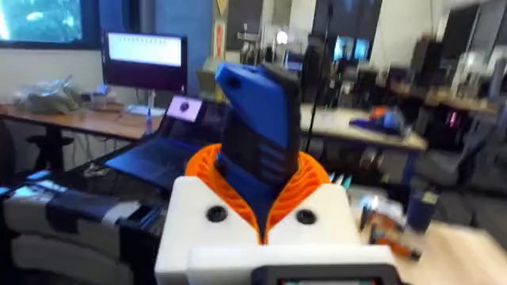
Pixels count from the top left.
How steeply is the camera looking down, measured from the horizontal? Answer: Around 18°.
